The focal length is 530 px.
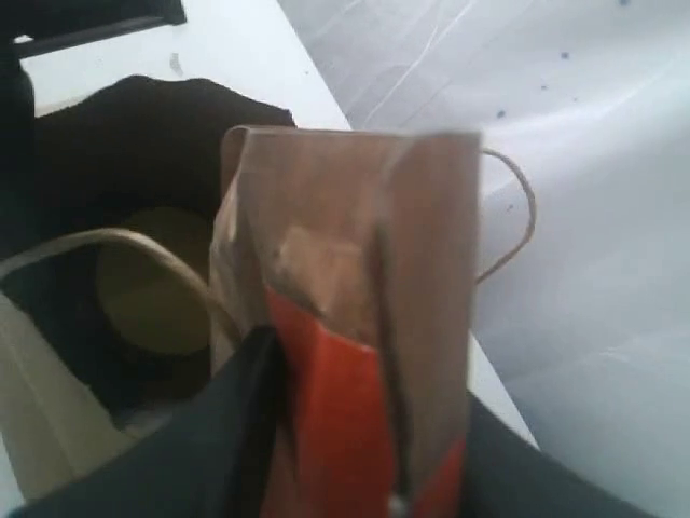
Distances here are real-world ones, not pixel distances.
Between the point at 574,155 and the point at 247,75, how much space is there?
40.0 centimetres

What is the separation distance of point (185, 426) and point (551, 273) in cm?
65.5

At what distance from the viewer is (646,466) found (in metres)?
0.641

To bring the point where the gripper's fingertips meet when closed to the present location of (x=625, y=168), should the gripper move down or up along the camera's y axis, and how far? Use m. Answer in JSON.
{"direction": "up", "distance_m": 0.105}

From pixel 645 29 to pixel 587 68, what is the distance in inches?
2.53

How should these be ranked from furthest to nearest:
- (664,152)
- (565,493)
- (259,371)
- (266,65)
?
(266,65) → (664,152) → (259,371) → (565,493)

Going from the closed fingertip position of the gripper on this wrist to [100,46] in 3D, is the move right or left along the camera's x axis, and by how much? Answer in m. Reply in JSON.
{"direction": "left", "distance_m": 0.251}

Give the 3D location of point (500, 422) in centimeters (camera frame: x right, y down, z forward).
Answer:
(2.5, 2.9, 8.4)

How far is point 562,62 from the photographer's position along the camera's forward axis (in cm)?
60.2

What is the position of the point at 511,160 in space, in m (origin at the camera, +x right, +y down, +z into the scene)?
(0.210, -0.095, 0.667)

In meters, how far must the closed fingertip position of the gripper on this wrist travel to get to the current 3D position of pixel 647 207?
0.563

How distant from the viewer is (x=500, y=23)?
2.110 feet

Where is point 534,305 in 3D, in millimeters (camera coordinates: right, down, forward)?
(248, 91, 695)

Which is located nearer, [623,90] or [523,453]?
[523,453]

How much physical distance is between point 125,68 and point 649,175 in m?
0.563

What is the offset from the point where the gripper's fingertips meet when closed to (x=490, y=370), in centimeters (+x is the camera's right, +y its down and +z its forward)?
(18.3, 13.5, 54.2)

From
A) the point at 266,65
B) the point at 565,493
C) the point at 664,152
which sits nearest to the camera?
the point at 565,493

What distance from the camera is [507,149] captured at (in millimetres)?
670

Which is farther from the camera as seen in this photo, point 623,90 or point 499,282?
point 499,282

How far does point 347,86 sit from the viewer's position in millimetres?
823

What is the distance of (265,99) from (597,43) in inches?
14.93

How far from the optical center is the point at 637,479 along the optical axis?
25.70 inches

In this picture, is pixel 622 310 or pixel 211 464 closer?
pixel 211 464

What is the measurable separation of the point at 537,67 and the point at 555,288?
0.882ft

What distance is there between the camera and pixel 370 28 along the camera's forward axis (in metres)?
0.776

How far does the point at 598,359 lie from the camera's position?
65.2 cm

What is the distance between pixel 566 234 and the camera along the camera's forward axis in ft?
2.106
